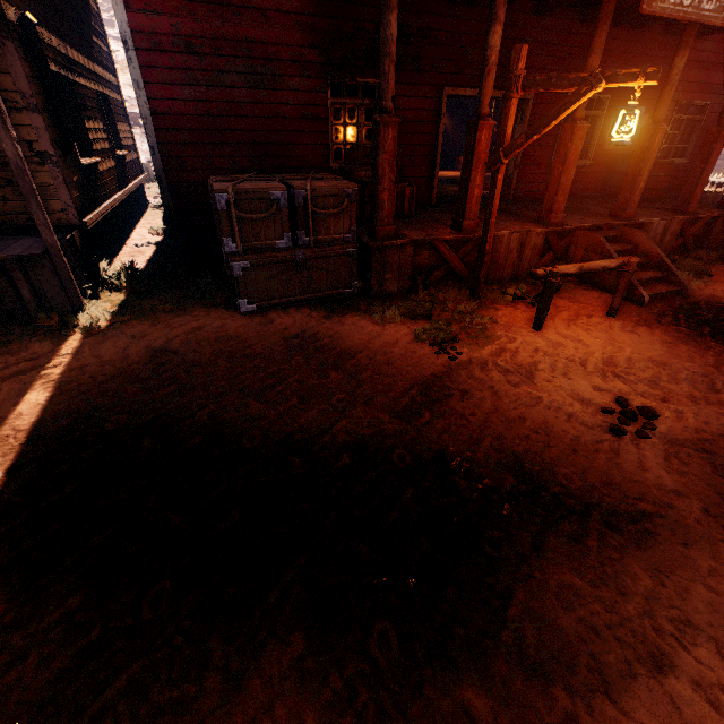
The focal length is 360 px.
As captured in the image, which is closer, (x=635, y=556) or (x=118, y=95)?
(x=635, y=556)

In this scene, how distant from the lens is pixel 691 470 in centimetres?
314

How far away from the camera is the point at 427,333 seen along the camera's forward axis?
5.14 m

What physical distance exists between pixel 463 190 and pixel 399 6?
3.87 metres

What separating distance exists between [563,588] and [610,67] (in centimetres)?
1176

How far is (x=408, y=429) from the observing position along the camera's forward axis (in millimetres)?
3520

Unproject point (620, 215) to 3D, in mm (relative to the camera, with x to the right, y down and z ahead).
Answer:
(5453, -3090, 7637)

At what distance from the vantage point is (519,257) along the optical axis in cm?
696

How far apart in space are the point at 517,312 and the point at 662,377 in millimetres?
2121

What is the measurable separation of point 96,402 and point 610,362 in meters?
6.06

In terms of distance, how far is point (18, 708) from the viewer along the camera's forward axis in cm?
178

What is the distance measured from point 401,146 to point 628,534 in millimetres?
8109

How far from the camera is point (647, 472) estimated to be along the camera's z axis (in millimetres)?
3109

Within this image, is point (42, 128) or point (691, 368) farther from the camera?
point (42, 128)

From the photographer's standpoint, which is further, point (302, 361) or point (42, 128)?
point (42, 128)

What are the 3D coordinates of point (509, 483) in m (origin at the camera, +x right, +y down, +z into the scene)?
(1.21, 0.99, 2.96)

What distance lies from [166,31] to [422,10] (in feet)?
15.1

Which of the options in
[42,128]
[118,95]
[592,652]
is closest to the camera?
[592,652]

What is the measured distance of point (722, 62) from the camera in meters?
9.88

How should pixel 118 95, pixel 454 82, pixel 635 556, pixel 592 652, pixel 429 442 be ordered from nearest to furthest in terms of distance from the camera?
pixel 592 652
pixel 635 556
pixel 429 442
pixel 454 82
pixel 118 95

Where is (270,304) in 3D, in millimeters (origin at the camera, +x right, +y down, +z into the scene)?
(-1465, -919, 5824)

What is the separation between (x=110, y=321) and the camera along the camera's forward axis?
5398 millimetres

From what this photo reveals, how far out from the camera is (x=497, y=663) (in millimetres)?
1962
